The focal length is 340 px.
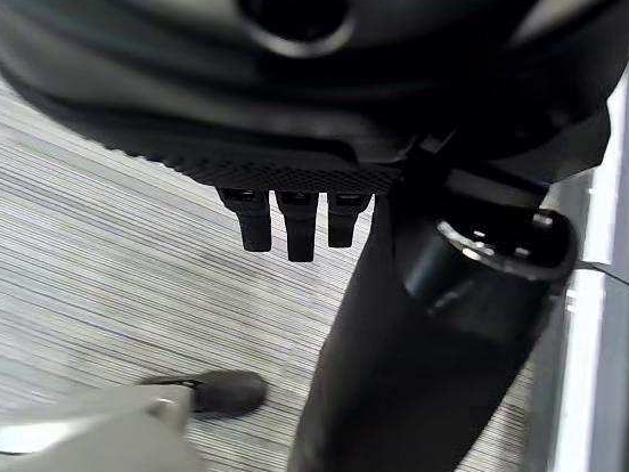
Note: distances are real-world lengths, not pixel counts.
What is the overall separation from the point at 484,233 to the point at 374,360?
0.037 m

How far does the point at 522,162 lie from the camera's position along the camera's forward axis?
0.204 feet

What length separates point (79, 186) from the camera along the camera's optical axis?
1.782ft

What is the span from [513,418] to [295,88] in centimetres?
74.8

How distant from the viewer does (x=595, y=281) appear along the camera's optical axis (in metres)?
0.530

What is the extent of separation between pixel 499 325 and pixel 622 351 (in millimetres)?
661

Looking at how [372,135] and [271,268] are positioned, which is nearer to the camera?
[372,135]

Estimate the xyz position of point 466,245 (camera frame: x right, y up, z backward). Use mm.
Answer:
(28, -2, -61)

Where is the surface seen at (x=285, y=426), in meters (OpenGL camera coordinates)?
(-0.044, -0.293, -0.522)

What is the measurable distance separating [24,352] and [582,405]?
787 millimetres

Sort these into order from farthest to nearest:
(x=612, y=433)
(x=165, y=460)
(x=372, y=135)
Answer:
1. (x=612, y=433)
2. (x=165, y=460)
3. (x=372, y=135)

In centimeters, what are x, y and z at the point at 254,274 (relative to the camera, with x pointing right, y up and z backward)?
(-9.6, -6.3, -56.8)

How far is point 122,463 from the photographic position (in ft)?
0.623

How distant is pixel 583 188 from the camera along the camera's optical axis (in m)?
0.606

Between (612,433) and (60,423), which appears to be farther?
(612,433)

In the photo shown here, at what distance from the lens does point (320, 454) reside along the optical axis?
0.304 ft

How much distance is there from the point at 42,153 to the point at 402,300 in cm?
64.3

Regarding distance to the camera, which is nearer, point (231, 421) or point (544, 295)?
point (544, 295)

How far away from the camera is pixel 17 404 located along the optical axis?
0.460 meters

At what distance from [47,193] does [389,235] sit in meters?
0.610

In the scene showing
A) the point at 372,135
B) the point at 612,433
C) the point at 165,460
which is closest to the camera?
the point at 372,135

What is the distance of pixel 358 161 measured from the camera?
6.8 cm

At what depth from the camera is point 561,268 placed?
60 millimetres
